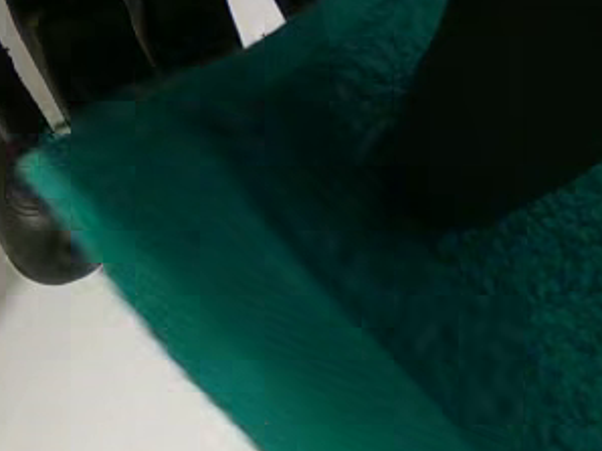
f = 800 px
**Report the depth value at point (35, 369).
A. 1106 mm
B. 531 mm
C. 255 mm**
B

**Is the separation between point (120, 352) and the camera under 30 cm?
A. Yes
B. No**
B

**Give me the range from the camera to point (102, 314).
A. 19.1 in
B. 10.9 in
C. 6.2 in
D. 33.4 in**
A

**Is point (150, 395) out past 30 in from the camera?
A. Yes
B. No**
B

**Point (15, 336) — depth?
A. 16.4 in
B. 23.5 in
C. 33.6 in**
B

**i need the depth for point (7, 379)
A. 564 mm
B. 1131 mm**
A

